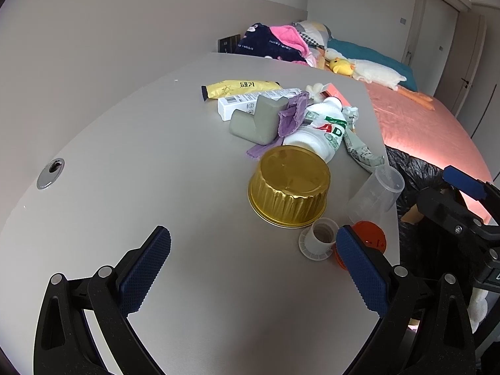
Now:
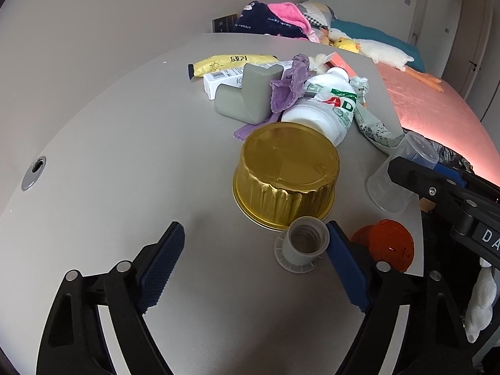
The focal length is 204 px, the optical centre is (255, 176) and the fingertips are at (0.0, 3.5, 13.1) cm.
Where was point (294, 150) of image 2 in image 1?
[296, 167]
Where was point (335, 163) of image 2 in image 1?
[327, 177]
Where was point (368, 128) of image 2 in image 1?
[354, 151]
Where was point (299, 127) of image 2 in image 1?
[299, 149]
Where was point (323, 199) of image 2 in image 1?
[318, 203]
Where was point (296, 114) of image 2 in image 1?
[296, 138]
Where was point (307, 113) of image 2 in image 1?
[304, 138]
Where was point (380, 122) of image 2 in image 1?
[365, 146]
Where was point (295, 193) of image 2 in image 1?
[298, 198]
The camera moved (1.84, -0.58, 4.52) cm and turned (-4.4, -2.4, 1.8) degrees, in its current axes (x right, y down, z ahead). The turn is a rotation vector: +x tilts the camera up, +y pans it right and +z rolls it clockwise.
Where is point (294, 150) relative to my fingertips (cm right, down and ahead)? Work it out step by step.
Same point in image 1: (296, 167)
Lens distortion: small
Corrected for the turn = (296, 167) rotated by (4.4, 2.4, -1.8) degrees = (305, 150)
Shift in x = 305 - 294 = 11 px
Pixels from centre = 305 - 255 = 50 px
Depth = (focal length * move right - pixels from centre * move ahead) / shift = (204 * 1.84 - 50 * 4.52) / 11 = (375.36 - 226) / 11 = 149.36 / 11 = 13.6 cm
Right of the camera = (x - centre x) * depth / focal length = (294 - 255) * 13.6 / 204 = 2.6 cm
Down from the camera = (y - centre y) * depth / focal length = (150 - 176) * 13.6 / 204 = -1.7 cm
Offset = (right, down, depth) - fingertips = (2.6, -1.7, 13.6) - (0.0, 3.5, 13.1) = (2.6, -5.2, 0.5) cm
Between the fingers? no
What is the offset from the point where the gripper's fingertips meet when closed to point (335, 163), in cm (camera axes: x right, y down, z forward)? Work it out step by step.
Same point in image 1: (327, 177)
Lens distortion: small
Corrected for the turn = (327, 177) rotated by (4.4, 2.4, -1.8) degrees = (337, 159)
Shift in y = 159 - 163 = -4 px, too small to triangulate
Depth by eye ≈ 12.6 cm
Right of the camera ≈ 5.2 cm
Down from the camera ≈ -0.9 cm
Offset = (right, down, depth) - fingertips = (5.2, -0.9, 12.6) - (0.0, 3.5, 13.1) = (5.2, -4.4, -0.5) cm
Between the fingers? no
